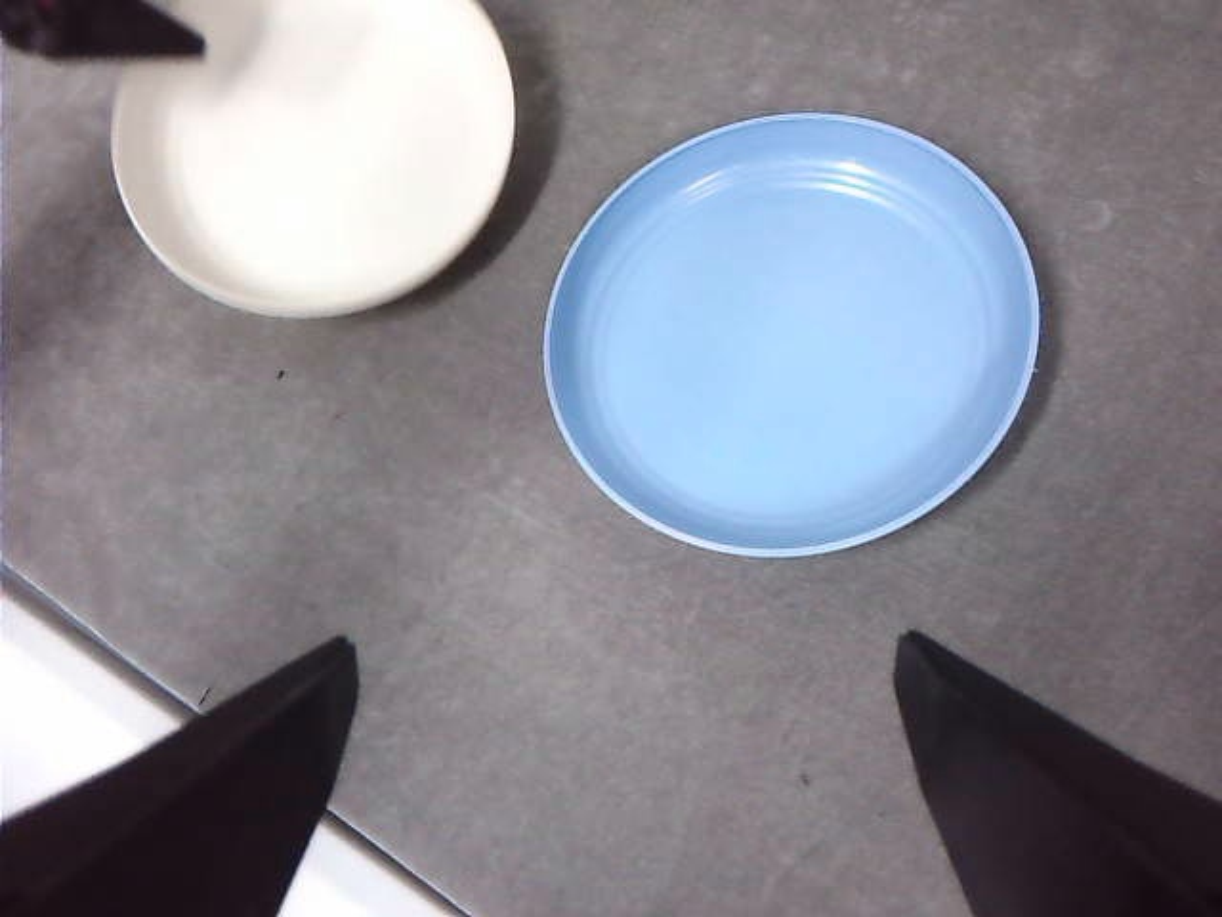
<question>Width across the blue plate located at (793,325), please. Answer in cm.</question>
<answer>20.0</answer>
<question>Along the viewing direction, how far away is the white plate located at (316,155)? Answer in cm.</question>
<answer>47.0</answer>
